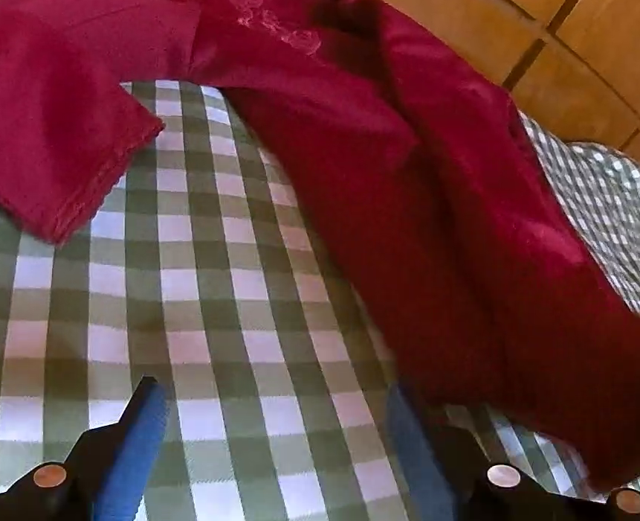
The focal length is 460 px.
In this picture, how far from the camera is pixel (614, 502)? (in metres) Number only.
0.060
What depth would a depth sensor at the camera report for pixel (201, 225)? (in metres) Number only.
0.201
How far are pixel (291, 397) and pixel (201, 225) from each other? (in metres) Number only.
0.087
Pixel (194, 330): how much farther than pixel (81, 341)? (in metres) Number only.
0.027
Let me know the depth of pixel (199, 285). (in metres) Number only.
0.179
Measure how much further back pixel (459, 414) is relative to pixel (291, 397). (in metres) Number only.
0.026
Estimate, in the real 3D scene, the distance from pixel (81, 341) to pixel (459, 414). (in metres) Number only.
0.160
